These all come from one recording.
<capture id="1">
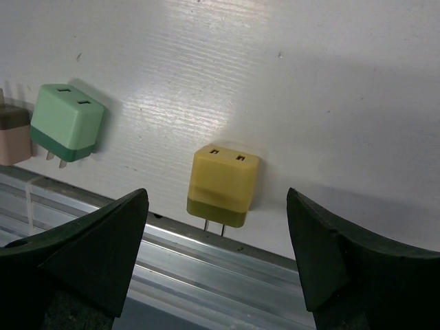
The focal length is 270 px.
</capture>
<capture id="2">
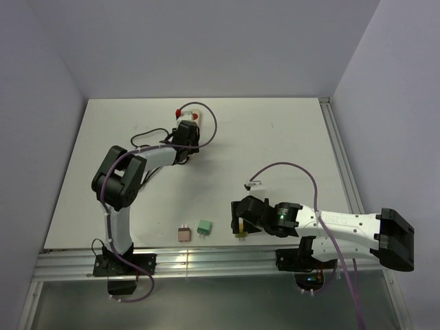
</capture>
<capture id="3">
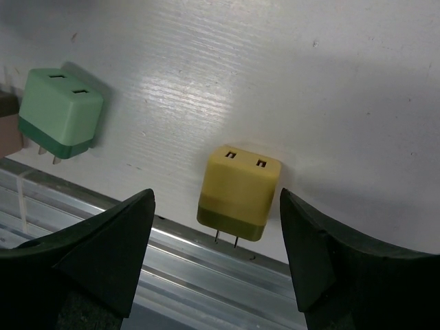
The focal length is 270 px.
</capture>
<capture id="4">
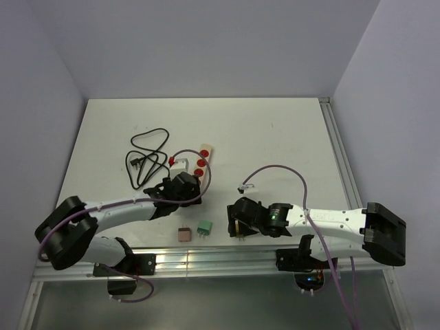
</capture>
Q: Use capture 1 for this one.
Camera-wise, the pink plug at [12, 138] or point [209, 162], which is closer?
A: Point [209, 162]
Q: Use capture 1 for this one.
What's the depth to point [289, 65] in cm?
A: 16.1 centimetres
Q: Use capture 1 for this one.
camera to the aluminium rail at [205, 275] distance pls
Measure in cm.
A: 22.8 centimetres
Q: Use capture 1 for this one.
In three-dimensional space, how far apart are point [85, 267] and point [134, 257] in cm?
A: 4.4 centimetres
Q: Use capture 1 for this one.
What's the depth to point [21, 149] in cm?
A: 22.3 centimetres
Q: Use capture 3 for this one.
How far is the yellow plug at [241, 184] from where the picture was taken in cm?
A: 14.6 centimetres
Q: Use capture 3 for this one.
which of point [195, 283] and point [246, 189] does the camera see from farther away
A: Point [195, 283]
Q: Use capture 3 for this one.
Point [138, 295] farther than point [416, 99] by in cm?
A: 10.9 centimetres
